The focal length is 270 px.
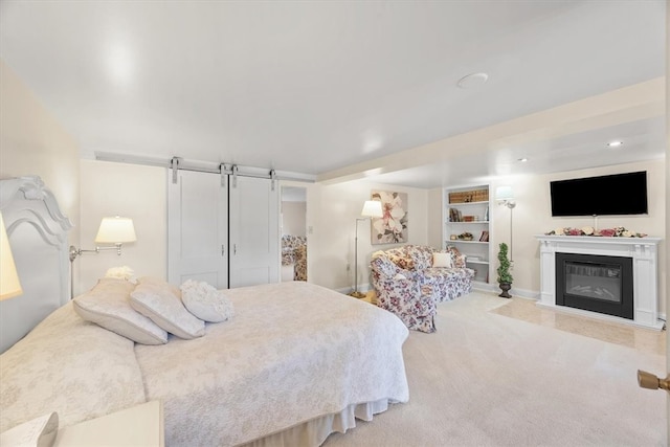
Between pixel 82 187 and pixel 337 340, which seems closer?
pixel 337 340

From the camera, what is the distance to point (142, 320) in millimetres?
1502

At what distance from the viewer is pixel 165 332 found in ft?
5.28

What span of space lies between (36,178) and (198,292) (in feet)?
3.59

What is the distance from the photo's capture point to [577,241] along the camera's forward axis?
13.2ft

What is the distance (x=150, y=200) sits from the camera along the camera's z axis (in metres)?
3.44

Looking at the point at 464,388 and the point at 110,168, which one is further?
the point at 110,168

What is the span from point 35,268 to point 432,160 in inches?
129

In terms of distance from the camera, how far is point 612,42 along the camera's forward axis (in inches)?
53.5

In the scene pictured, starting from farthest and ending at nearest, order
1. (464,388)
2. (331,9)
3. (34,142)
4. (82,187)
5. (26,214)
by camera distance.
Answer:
(82,187) > (464,388) > (34,142) > (26,214) > (331,9)

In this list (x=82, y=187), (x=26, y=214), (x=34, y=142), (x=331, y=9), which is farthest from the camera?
(x=82, y=187)

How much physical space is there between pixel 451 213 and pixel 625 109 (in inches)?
166

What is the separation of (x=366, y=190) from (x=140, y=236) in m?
3.74

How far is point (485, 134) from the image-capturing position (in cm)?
249

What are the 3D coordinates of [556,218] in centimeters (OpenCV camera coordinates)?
(364, -9, 441)

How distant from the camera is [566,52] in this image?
4.71ft

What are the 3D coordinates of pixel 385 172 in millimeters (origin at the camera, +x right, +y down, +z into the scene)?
(696, -704, 3682)

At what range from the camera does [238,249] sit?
13.3ft

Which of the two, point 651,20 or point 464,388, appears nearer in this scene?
point 651,20

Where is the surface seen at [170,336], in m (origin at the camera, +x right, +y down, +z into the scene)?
(-1.02, 0.70, 1.65)

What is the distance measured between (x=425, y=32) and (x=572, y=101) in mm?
1479

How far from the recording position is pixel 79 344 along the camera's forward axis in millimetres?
1116

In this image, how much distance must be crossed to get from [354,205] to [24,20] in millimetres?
4445
